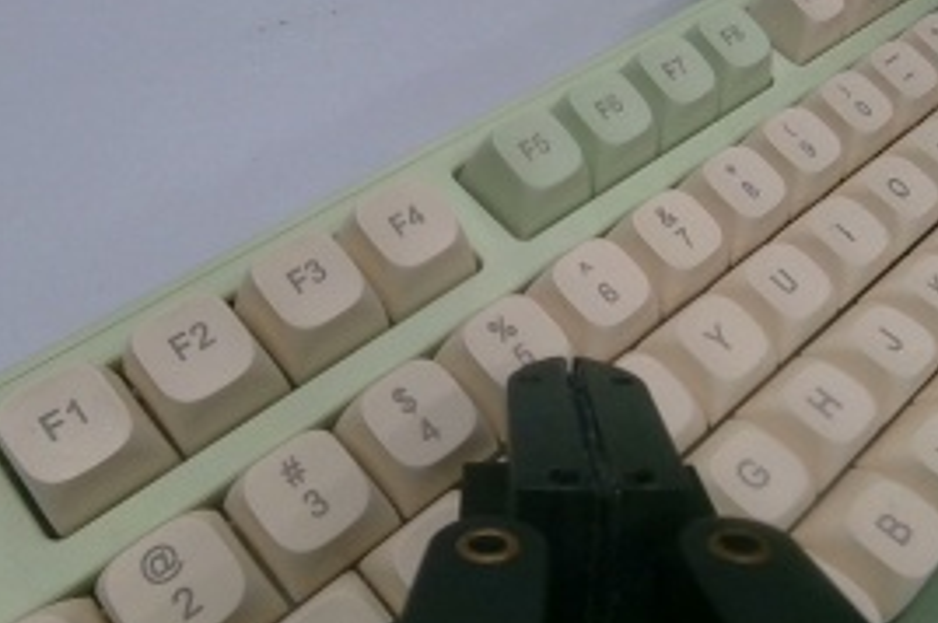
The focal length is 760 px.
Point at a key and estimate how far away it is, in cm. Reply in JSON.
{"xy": [78, 442], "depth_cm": 9.9}
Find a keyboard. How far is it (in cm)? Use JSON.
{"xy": [852, 208], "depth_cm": 14.2}
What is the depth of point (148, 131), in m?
0.18
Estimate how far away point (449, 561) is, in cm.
6.7
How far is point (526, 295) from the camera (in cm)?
12.3
